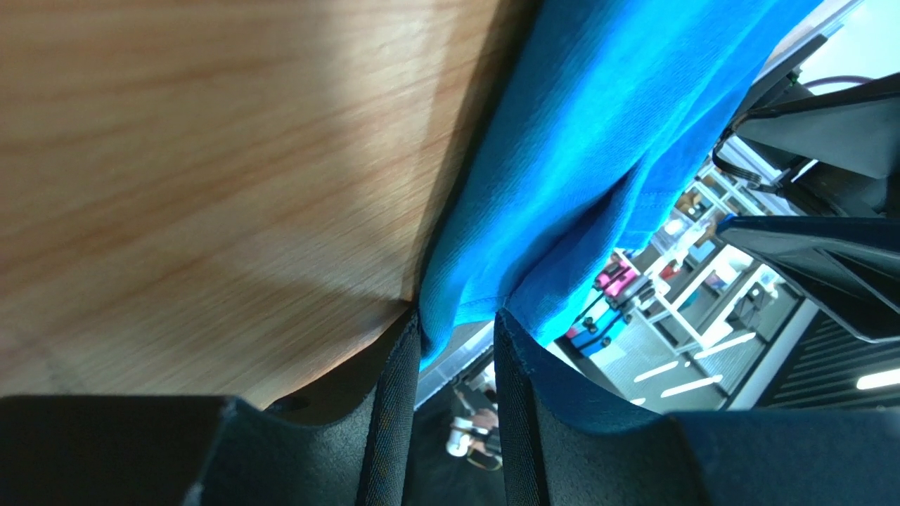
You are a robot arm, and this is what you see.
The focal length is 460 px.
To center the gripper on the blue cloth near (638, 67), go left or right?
right
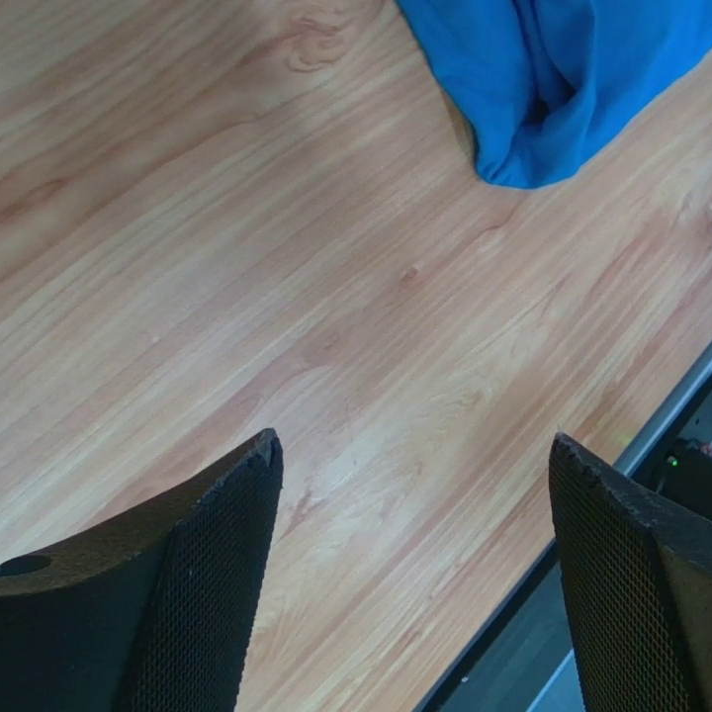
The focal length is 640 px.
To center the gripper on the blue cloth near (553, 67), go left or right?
right
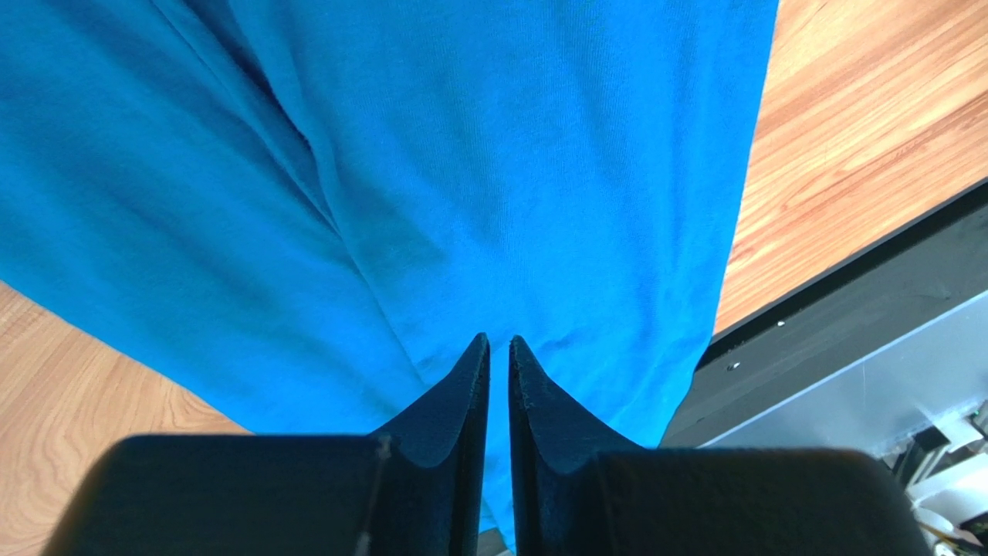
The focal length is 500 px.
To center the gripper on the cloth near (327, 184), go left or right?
left
